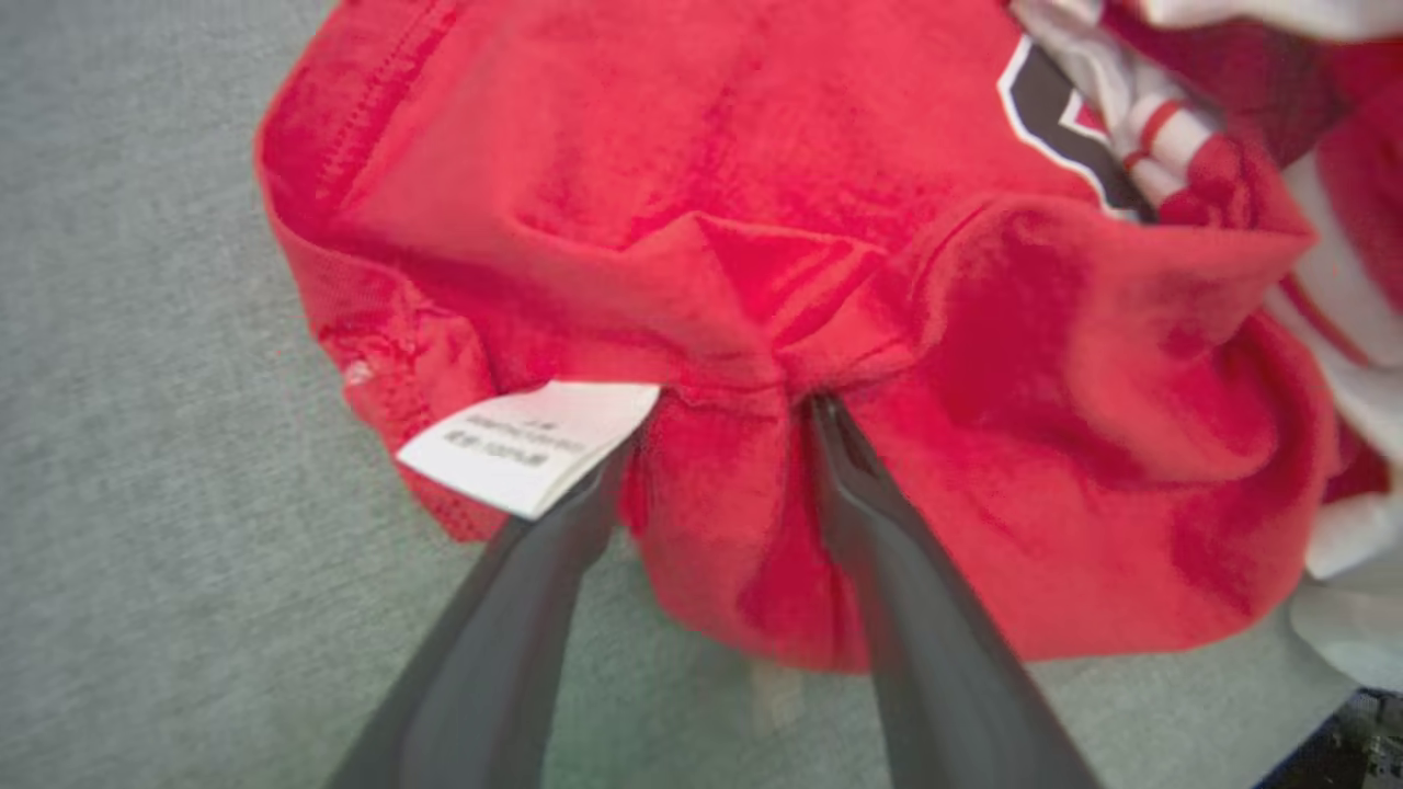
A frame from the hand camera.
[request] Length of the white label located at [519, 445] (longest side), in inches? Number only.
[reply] 1.5
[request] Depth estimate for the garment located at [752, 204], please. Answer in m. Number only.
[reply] 0.104
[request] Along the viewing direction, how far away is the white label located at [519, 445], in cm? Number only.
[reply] 8.1
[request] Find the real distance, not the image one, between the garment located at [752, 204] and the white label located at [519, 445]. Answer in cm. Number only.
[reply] 6.2
